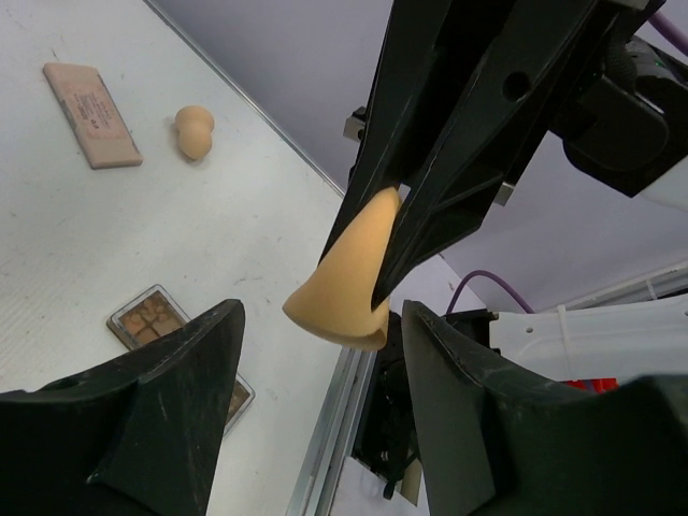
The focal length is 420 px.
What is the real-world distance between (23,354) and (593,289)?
0.750 m

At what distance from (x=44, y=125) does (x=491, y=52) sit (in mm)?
378

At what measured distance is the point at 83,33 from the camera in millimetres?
420

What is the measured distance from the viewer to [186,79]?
1.627ft

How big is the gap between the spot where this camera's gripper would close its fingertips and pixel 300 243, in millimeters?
367

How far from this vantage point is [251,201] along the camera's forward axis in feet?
1.588

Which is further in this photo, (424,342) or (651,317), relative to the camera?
(651,317)

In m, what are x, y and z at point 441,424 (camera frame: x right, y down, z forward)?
(0.023, 0.036, 0.092)

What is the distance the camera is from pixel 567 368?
358 mm

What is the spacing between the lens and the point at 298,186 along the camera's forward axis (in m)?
0.555

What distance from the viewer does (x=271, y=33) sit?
0.551 metres

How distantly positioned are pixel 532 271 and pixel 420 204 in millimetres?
648

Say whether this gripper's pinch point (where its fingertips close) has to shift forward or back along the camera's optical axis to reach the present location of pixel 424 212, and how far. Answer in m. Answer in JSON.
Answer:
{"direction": "back", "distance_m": 0.023}

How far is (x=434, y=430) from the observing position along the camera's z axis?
0.098 metres

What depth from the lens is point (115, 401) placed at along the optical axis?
0.065m

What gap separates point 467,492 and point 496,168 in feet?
0.388

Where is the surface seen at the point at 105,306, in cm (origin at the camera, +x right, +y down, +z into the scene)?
(-17.9, 3.5, 32.7)

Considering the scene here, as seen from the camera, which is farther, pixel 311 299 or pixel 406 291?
pixel 406 291

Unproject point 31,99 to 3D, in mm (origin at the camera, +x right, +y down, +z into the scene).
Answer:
(-259, -139, 355)

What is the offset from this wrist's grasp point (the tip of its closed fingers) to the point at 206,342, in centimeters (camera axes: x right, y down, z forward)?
(-2.8, 0.4, -4.1)

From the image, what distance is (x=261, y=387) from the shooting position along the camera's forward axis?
0.392 metres

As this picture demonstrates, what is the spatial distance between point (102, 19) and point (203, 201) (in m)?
0.226

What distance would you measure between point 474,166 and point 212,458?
128mm

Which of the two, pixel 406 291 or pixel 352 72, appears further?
pixel 406 291

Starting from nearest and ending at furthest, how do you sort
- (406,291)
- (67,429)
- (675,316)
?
1. (67,429)
2. (675,316)
3. (406,291)

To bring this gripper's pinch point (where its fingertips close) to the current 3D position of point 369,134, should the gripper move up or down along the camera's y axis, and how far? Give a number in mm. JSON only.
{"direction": "up", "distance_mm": 56}

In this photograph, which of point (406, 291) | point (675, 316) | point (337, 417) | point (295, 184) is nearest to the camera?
point (675, 316)
